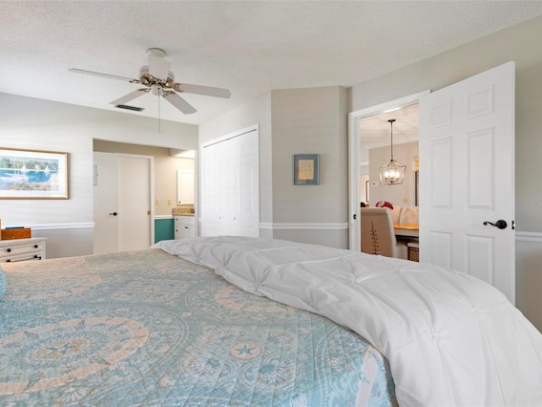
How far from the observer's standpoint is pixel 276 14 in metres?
2.15

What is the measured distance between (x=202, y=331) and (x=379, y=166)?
22.3 feet

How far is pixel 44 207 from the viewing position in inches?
146

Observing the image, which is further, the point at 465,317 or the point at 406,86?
the point at 406,86

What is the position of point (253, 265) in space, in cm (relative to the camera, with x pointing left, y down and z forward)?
(8, 26, 129)

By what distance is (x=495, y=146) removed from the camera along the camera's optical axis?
2247mm

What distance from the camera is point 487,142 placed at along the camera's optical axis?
230 centimetres

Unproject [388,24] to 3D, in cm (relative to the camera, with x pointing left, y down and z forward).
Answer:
(-89, -136, 232)

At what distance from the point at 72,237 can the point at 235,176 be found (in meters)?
2.28

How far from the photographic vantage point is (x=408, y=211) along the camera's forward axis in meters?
5.18

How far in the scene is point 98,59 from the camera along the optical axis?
8.95ft

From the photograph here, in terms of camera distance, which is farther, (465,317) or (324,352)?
(465,317)

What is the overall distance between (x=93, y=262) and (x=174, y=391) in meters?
1.44

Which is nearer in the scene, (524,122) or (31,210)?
(524,122)

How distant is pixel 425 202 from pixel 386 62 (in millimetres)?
1391

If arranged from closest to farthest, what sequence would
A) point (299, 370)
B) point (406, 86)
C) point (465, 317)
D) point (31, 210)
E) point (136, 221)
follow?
point (299, 370) → point (465, 317) → point (406, 86) → point (31, 210) → point (136, 221)

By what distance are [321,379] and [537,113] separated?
104 inches

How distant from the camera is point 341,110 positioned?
3496 millimetres

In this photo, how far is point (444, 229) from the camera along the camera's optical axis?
8.56 ft

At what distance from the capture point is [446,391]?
0.76m

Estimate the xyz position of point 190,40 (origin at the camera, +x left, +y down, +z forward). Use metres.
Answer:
(0.66, -1.32, 2.45)

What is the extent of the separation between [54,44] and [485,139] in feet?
11.5

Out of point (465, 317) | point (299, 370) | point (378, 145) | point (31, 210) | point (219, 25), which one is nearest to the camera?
point (299, 370)
